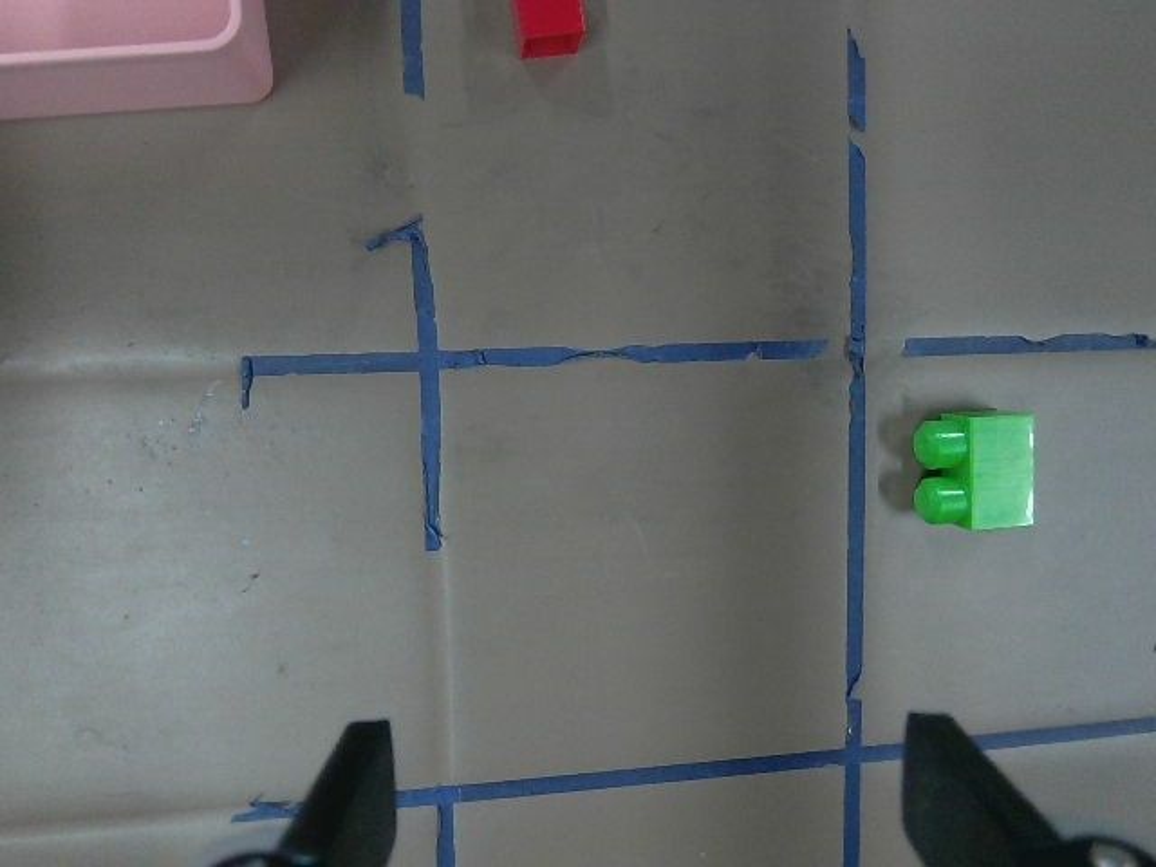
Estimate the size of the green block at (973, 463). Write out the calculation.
True span: about 6.4 cm
Endpoints: (973, 412), (973, 530)
Span in pixels = 530 - 412 = 118 px
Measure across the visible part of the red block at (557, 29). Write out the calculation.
True span: about 3.3 cm
Endpoints: (517, 29), (586, 29)
Span in pixels = 586 - 517 = 69 px
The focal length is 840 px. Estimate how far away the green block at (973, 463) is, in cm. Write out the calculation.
Distance = focal length * true span / span in pixels = 840 * 6.4 / 118 = 45.6 cm
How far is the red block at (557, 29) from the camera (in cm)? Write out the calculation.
Distance = focal length * true span / span in pixels = 840 * 3.3 / 69 = 40.2 cm
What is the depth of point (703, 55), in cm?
44.4
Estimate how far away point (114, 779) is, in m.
0.441
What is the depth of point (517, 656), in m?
0.463
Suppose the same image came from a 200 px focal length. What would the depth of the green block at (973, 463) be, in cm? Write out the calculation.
Distance = focal length * true span / span in pixels = 200 * 6.4 / 118 = 10.8 cm
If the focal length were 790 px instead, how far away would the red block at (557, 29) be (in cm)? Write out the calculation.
Distance = focal length * true span / span in pixels = 790 * 3.3 / 69 = 37.8 cm
